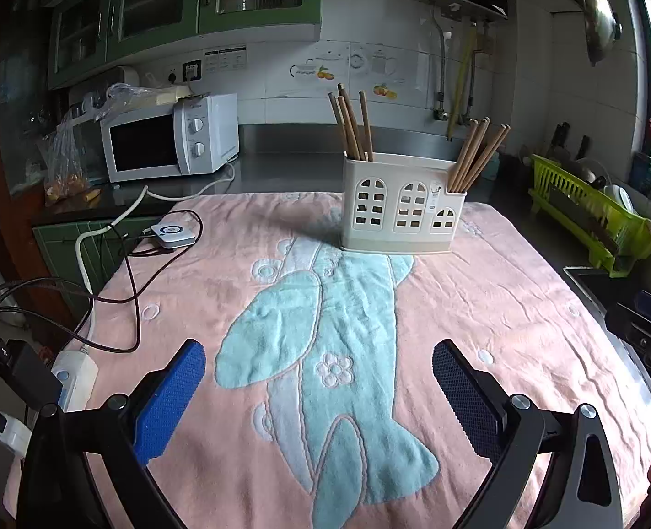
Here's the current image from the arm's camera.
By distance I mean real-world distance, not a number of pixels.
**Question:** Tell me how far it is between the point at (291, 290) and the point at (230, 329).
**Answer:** ~3.6in

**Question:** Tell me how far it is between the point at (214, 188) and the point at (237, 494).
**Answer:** ~27.7in

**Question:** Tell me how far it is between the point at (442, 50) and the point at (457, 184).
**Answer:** ~36.4in

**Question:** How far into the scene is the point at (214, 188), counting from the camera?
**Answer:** Its depth is about 27.5in.

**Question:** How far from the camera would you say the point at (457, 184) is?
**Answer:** Roughly 14.7in from the viewpoint.

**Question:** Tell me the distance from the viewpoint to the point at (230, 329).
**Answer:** It's roughly 11.7in from the lens.

